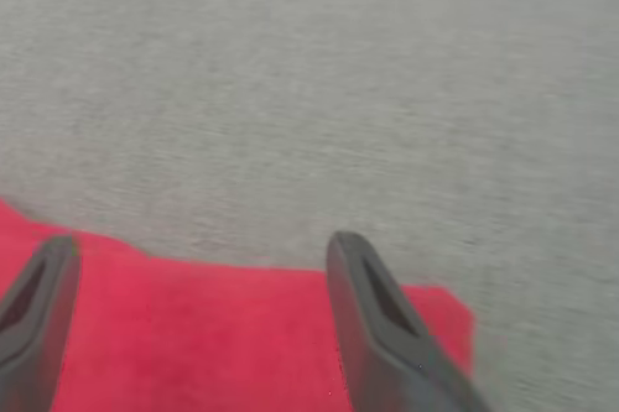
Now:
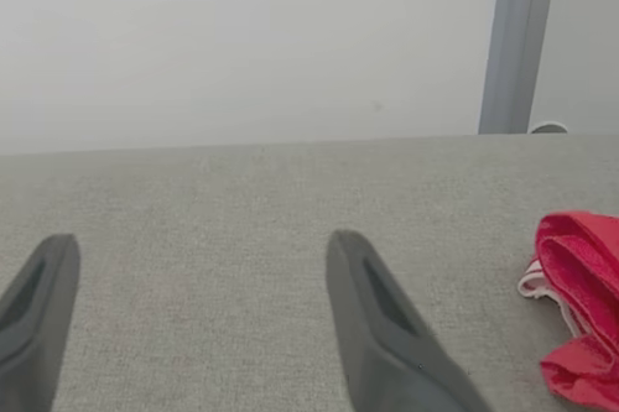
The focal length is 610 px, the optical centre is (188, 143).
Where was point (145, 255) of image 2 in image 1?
[179, 122]
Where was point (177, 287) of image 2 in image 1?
[216, 185]
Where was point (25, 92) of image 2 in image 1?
out of view
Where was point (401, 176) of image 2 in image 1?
[585, 26]
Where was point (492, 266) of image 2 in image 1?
out of view
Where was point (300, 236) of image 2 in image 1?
[410, 119]
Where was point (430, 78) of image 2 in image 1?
out of view
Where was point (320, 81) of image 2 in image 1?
out of view
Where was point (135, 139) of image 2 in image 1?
out of view
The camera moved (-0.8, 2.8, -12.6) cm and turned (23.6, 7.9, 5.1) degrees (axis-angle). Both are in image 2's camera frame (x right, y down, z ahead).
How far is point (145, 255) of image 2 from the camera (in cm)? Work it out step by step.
In image 1: (179, 122)
Lens distortion: small
Without the rotation = (179, 122) rotated by (-23.6, -7.9, -5.1) degrees = (99, 391)
Disparity in y = 391 - 255 = 136 px
Pixels from centre = 391 - 143 = 248 px
Depth = (focal length * move down - pixels from centre * move ahead) / disparity = (610 * 2.8 - 248 * (-12.6)) / 136 = (1708 - (-3124.8)) / 136 = 4832.8 / 136 = 35.5 cm
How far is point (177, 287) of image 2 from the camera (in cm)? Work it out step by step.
In image 1: (216, 185)
Lens distortion: small
Without the rotation = (216, 185) rotated by (-23.6, -7.9, -5.1) degrees = (145, 463)
Disparity in y = 463 - 287 = 176 px
Pixels from centre = 463 - 143 = 320 px
Depth = (focal length * move down - pixels from centre * move ahead) / disparity = (610 * 2.8 - 320 * (-12.6)) / 176 = (1708 - (-4032)) / 176 = 5740 / 176 = 32.6 cm
